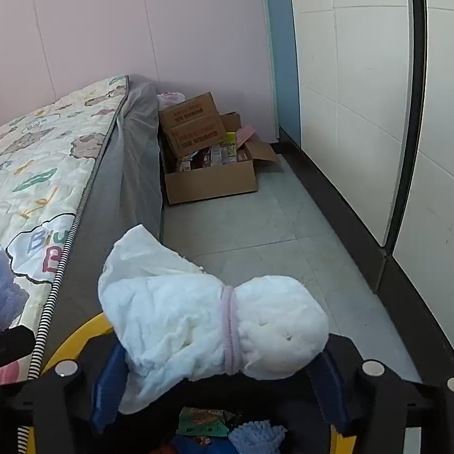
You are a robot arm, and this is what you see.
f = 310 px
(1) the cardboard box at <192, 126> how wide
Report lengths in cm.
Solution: Roughly 27 centimetres.
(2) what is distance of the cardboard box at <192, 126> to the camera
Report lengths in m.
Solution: Roughly 1.39 metres.
